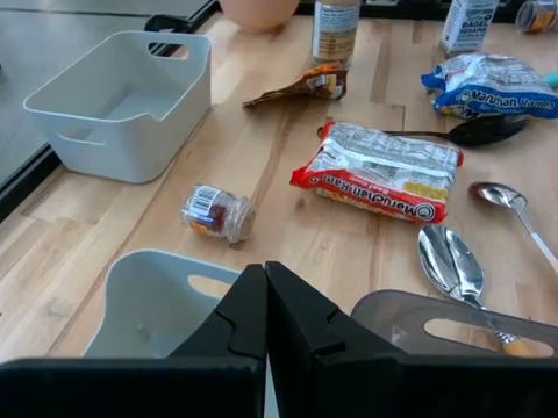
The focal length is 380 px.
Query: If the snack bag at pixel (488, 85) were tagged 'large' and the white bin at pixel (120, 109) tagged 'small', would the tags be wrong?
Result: yes
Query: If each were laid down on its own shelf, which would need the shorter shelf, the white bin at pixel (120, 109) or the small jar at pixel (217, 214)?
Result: the small jar
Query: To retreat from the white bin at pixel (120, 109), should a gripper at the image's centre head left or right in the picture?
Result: right
